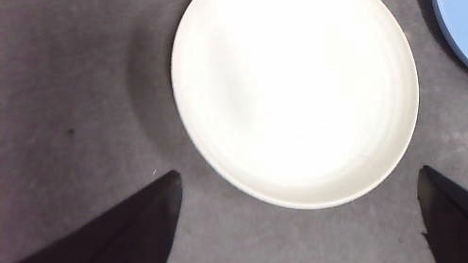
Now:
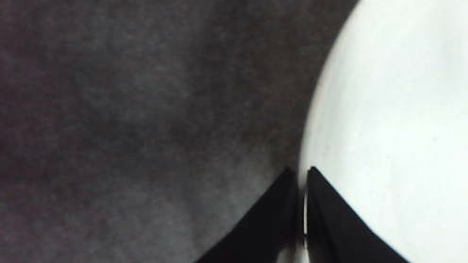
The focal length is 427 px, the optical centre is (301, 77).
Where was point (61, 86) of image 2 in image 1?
[83, 49]
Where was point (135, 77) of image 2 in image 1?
[114, 46]
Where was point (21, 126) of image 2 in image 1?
[66, 65]
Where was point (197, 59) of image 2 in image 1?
[140, 38]
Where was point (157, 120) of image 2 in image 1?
[123, 62]
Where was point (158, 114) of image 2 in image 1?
[124, 60]
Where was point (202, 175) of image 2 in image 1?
[145, 85]
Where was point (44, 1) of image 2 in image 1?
[76, 18]
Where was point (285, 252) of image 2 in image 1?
on the gripper
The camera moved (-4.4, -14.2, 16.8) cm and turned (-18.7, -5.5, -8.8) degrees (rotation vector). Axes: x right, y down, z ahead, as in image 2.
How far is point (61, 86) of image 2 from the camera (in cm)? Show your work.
Match in image 1: (83, 49)
Lens distortion: small
Corrected for the turn = (83, 49) rotated by (18.7, 5.5, 8.8) degrees = (134, -127)
Disparity in y = -127 − 86 = -213 px
Pixels from centre = -127 − 77 = -204 px
Depth = (focal length × move down − pixels from centre × move ahead) ÷ disparity = (427 × (-14.2) − (-204) × 16.8) ÷ (-213) = (-6063.4 − (-3427.2)) ÷ (-213) = -2636.2 ÷ (-213) = 12.4 cm
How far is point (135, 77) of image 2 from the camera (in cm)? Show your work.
Match in image 1: (114, 46)
Lens distortion: small
Corrected for the turn = (114, 46) rotated by (18.7, 5.5, 8.8) degrees = (165, -126)
Disparity in y = -126 − 77 = -203 px
Pixels from centre = -126 − 77 = -203 px
Depth = (focal length × move down − pixels from centre × move ahead) ÷ disparity = (427 × (-14.2) − (-203) × 16.8) ÷ (-203) = (-6063.4 − (-3410.4)) ÷ (-203) = -2653 ÷ (-203) = 13.1 cm
